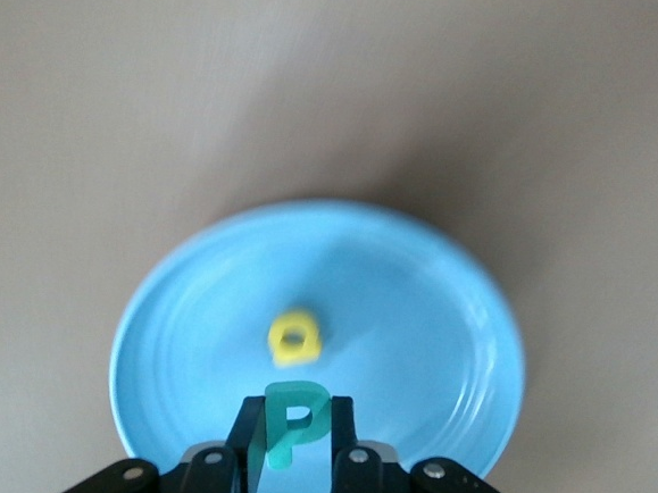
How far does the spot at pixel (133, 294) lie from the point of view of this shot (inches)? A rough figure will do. 9 inches
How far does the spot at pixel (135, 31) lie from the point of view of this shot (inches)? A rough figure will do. 7 inches
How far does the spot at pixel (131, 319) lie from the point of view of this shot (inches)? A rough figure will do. 8 inches
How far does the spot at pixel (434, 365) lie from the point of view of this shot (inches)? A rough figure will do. 9 inches
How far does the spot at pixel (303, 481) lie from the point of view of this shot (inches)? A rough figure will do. 10 inches
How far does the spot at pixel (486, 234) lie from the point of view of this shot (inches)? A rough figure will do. 8 inches
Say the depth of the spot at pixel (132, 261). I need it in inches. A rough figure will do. 8 inches
